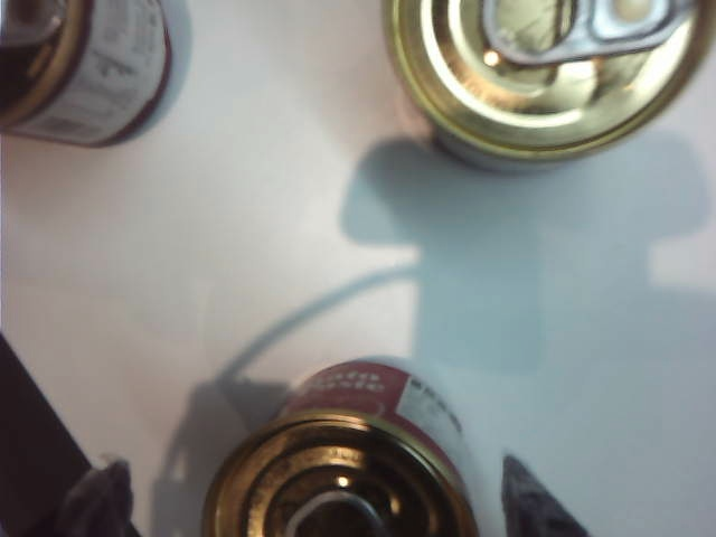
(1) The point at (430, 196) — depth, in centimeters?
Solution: 12.6
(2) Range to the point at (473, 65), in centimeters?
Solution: 8.7
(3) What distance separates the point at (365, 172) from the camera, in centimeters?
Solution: 12.8
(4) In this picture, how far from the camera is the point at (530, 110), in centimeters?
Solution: 8.6
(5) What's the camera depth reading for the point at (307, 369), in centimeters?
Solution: 13.5
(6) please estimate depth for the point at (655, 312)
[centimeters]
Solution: 11.8
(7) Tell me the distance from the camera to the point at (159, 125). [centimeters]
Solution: 13.8
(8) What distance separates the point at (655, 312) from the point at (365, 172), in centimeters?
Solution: 7.6
